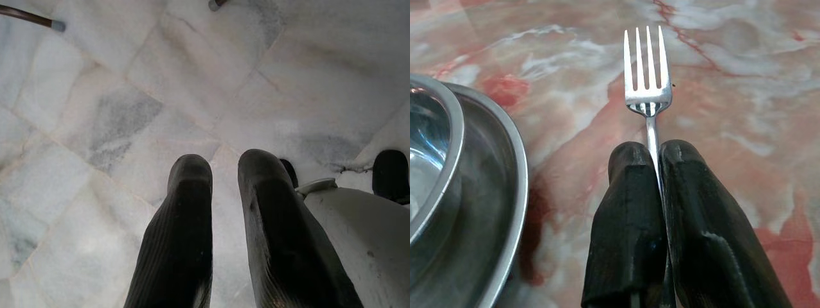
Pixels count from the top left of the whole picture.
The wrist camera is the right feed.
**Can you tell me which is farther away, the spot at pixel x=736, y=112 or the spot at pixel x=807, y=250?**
The spot at pixel x=736, y=112

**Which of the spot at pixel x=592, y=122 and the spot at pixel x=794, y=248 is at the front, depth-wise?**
The spot at pixel x=794, y=248

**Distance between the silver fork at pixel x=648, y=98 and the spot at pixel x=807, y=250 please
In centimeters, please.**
About 10.1 centimetres

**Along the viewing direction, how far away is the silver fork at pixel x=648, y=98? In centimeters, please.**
About 13.1 centimetres

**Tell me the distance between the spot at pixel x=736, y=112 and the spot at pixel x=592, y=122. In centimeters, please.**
About 9.8 centimetres

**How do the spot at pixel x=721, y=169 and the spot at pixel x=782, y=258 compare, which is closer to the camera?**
The spot at pixel x=782, y=258

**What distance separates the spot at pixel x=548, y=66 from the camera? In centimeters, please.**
About 22.5 centimetres

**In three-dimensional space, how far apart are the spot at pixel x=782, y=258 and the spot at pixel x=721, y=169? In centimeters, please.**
About 5.1 centimetres

